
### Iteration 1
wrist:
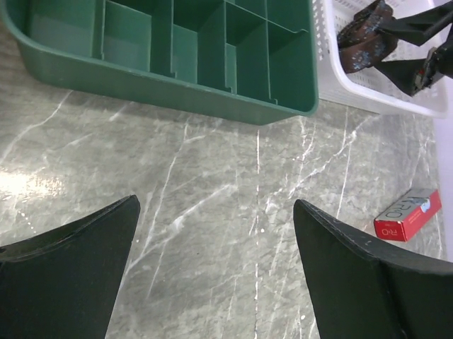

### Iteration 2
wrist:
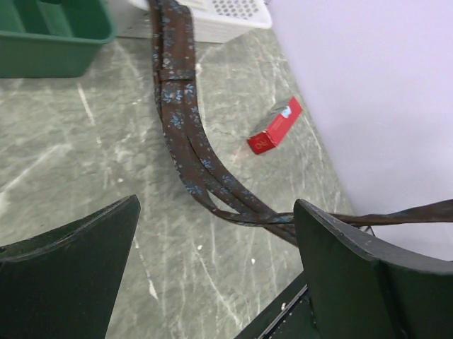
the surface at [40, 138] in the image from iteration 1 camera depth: 25 cm.
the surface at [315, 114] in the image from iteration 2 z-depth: 82 cm.
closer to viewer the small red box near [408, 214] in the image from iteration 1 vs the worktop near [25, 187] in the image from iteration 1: The worktop.
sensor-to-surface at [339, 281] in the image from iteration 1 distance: 9 cm.
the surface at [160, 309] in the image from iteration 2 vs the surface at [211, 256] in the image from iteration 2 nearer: The surface at [160, 309] in the image from iteration 2.
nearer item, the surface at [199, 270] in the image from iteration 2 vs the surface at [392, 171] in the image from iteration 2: The surface at [199, 270] in the image from iteration 2.
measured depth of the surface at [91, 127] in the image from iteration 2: 35 cm.
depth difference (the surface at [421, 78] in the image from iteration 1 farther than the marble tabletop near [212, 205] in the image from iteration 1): 9 cm.
